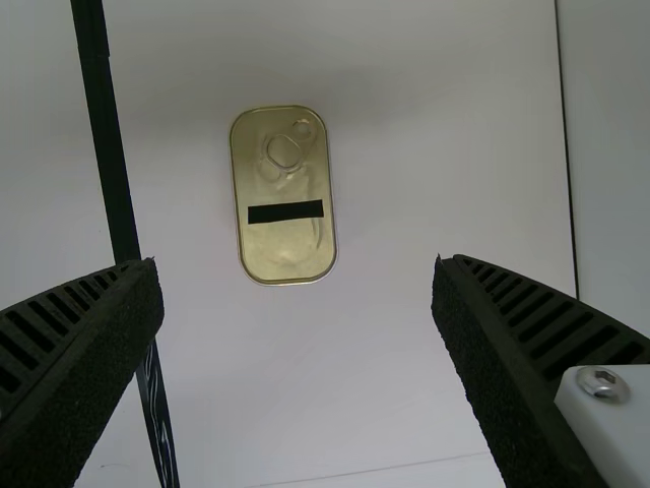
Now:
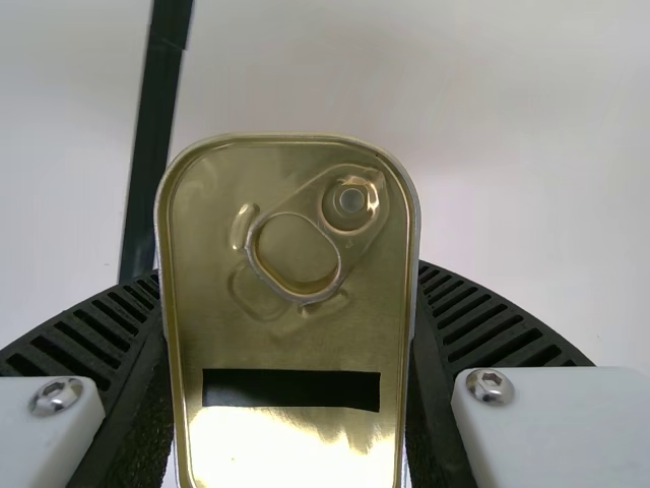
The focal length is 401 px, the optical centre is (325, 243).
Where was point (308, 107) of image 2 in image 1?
[209, 66]
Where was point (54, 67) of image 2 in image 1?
[20, 96]
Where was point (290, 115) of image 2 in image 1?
[199, 76]
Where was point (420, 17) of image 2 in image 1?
out of view
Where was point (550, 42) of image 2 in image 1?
out of view
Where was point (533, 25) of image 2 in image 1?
out of view
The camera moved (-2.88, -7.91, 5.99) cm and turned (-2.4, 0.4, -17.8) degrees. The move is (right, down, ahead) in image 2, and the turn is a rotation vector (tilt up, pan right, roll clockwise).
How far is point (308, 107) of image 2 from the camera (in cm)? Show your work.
In image 1: (209, 66)
Lens distortion: small
Without the rotation = (209, 66) rotated by (2.4, -0.4, 17.8) degrees = (267, 17)
Shift in y = 17 - 107 = -90 px
Pixels from centre = 17 - 243 = -226 px
Depth = (focal length * move down - pixels from centre * move ahead) / shift = (401 * (-7.91) - (-226) * 5.99) / (-90) = (-3171.91 - (-1353.74)) / (-90) = -1818.17 / (-90) = 20.2 cm
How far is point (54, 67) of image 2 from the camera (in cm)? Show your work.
In image 1: (20, 96)
Lens distortion: small
Without the rotation = (20, 96) rotated by (2.4, -0.4, 17.8) degrees = (73, -14)
Shift in y = -14 - 67 = -81 px
Pixels from centre = -14 - 243 = -257 px
Depth = (focal length * move down - pixels from centre * move ahead) / shift = (401 * (-7.91) - (-257) * 5.99) / (-81) = (-3171.91 - (-1539.43)) / (-81) = -1632.48 / (-81) = 20.2 cm
